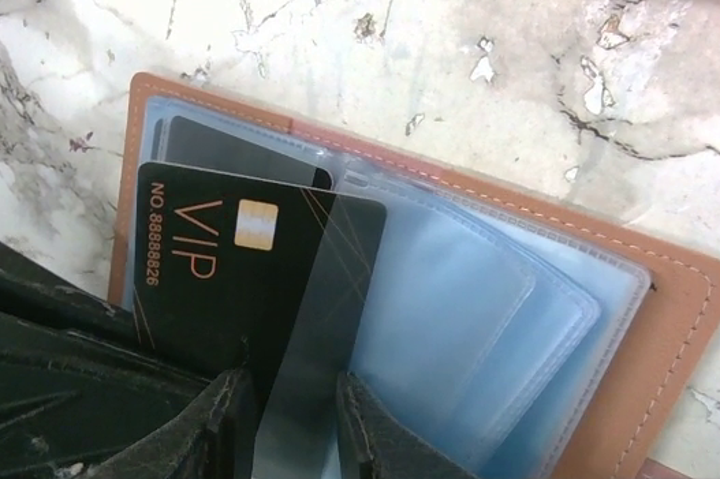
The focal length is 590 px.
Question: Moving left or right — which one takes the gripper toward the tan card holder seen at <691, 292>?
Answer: right

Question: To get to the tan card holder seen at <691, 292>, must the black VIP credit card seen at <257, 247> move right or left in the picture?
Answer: right

